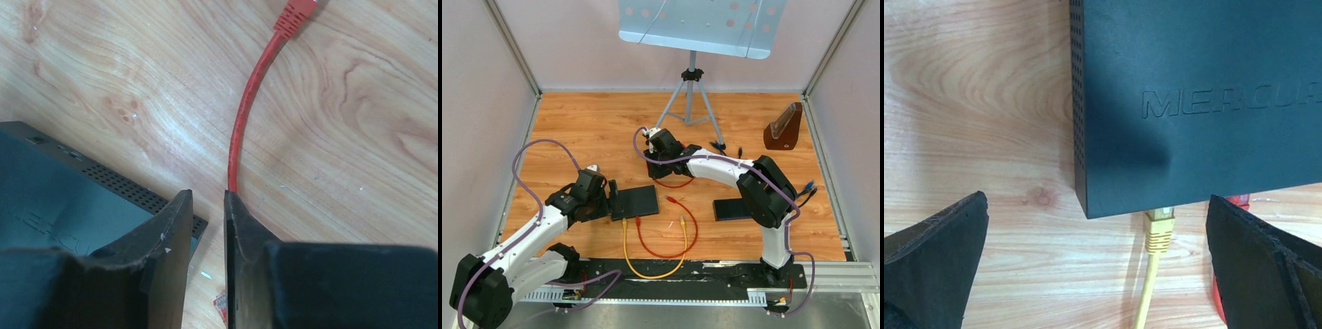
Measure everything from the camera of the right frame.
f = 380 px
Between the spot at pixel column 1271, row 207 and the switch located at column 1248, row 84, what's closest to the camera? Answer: switch located at column 1248, row 84
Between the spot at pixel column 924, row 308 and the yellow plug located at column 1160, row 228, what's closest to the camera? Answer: spot at pixel column 924, row 308
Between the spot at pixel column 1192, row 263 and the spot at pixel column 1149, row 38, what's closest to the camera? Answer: spot at pixel column 1149, row 38
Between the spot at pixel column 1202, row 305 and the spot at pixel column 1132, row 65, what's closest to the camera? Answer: spot at pixel column 1132, row 65
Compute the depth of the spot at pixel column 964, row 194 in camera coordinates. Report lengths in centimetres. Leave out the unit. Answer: 17.6
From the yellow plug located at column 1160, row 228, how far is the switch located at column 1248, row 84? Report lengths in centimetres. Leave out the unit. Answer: 8.0
